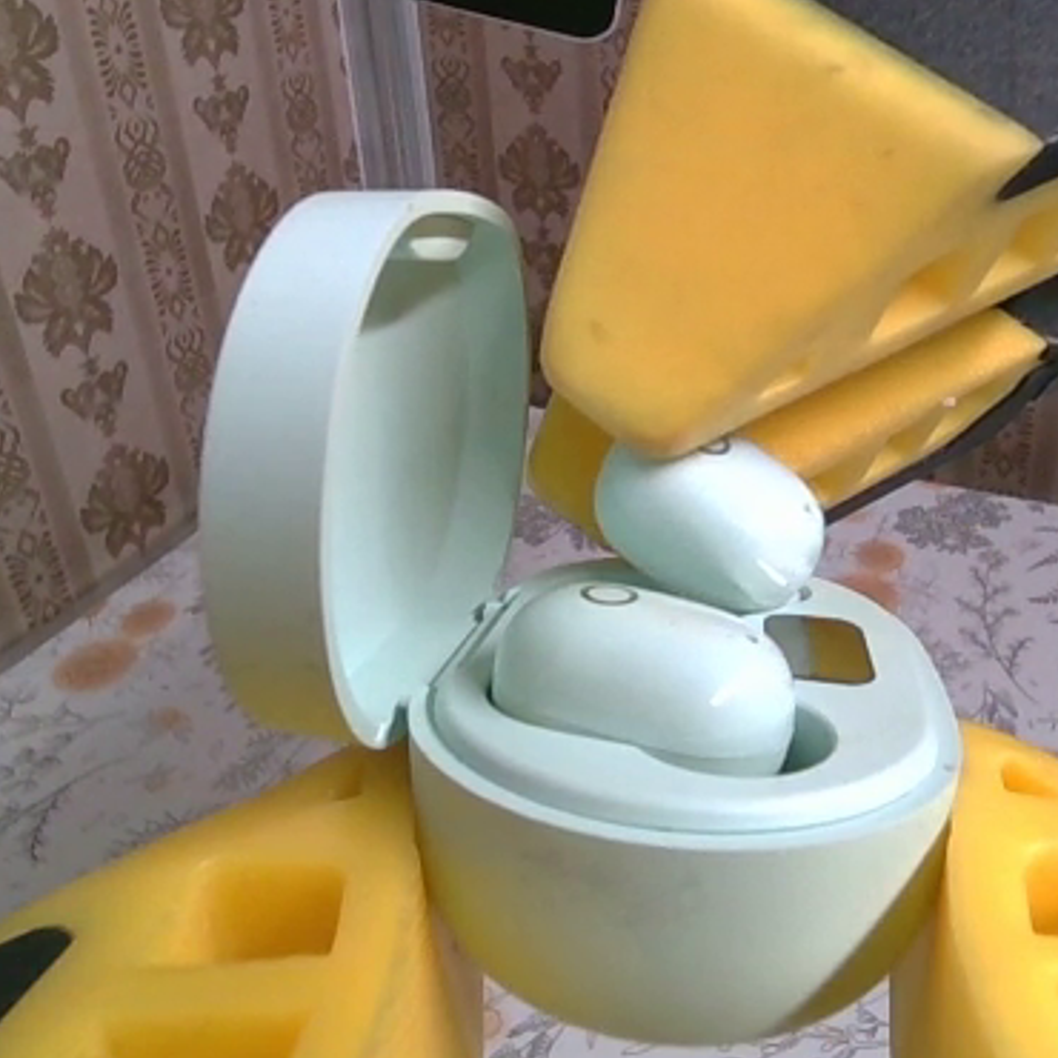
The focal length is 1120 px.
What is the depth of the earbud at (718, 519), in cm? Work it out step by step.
True span ≈ 2.0 cm
Endpoints: (597, 479), (820, 554)
Span in the image = √((820 - 597)² + (554 - 479)²) = 235 px
Depth = focal length × true span / span in the image = 1120 × 2.0 / 235 = 9.5 cm
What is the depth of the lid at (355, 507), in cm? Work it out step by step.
True span ≈ 4.0 cm
Endpoints: (323, 734), (400, 194)
Span in the image = √((400 - 323)² + (734 - 194)²) = 545 px
Depth = focal length × true span / span in the image = 1120 × 4.0 / 545 = 8.2 cm
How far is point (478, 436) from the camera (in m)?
0.112
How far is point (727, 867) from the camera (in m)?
0.069
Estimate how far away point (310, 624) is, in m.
0.074
